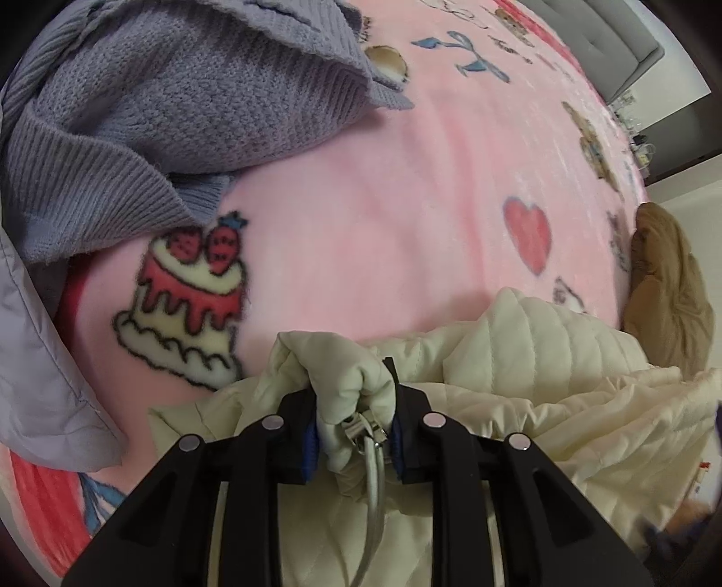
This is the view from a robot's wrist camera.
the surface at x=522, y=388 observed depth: 0.136 m
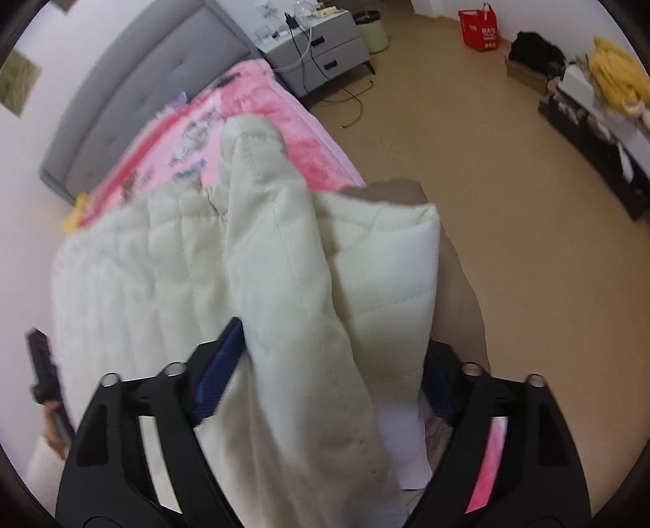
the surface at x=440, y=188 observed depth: 0.750 m
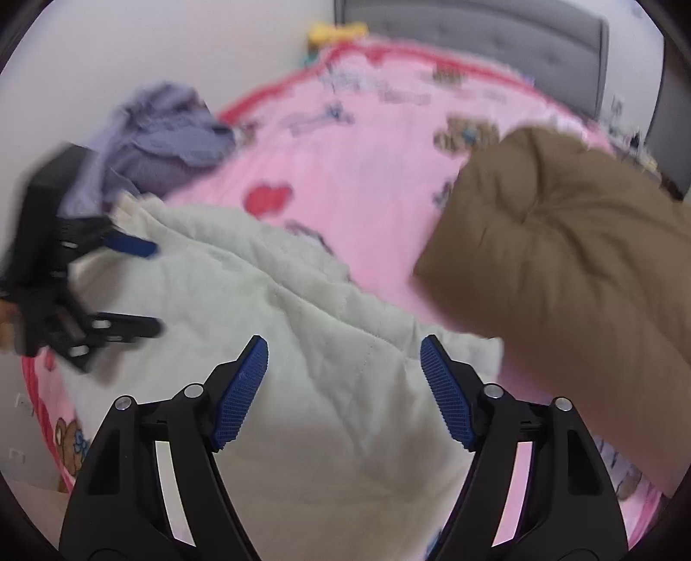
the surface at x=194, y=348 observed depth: 0.156 m
